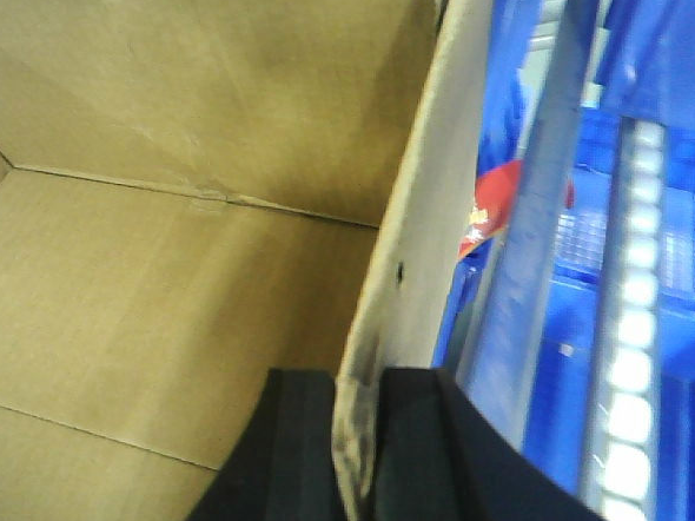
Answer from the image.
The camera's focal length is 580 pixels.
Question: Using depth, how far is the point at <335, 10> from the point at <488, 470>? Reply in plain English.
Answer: It's about 19.2 centimeters.

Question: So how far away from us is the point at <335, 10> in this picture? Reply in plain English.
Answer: The camera is 22.2 centimeters from the point at <335, 10>.

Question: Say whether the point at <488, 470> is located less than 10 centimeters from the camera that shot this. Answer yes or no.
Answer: Yes

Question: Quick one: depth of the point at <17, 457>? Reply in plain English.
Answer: The point at <17, 457> sits about 30.0 centimeters away.

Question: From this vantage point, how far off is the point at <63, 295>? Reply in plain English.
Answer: That's 34.5 centimeters.

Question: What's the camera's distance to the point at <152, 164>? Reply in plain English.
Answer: I'd say 35.4 centimeters.

